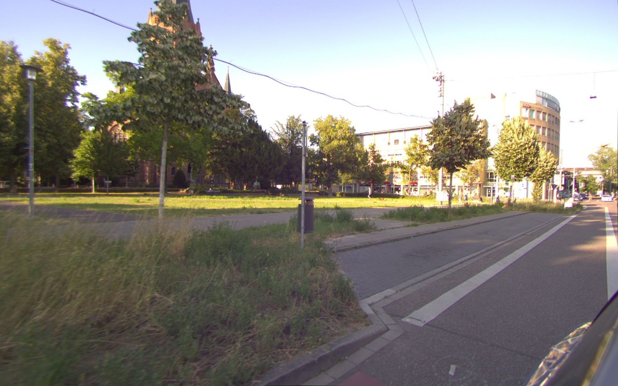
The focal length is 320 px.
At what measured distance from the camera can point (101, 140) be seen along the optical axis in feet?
116

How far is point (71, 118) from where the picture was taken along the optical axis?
49124mm

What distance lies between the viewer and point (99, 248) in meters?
5.64

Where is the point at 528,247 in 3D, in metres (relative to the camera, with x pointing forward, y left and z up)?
(8.92, -6.25, -1.56)

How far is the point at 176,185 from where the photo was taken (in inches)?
2217

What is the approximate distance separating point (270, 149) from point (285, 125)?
31.4 ft

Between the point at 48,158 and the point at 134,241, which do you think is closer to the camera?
the point at 134,241

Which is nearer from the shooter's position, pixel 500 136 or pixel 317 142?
pixel 500 136

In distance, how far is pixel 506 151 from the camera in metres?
27.0

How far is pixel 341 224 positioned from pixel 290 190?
44160mm

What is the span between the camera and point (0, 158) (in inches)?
1047

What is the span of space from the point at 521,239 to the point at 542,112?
85.9 m

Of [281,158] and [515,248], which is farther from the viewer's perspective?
[281,158]

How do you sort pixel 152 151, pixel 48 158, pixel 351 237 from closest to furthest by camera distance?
pixel 351 237
pixel 48 158
pixel 152 151

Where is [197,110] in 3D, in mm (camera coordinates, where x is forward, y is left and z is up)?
(7083, 2378, 1674)

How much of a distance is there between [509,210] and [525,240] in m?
16.0

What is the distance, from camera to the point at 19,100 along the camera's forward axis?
27435mm

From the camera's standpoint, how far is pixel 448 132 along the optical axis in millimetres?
18490

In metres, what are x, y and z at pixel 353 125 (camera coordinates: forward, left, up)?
(59.36, -9.02, 11.39)

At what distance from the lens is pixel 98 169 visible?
3458cm

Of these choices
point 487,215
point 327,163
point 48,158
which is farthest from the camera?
point 327,163

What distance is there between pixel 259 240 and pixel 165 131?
11.0 feet

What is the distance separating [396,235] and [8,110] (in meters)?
33.3
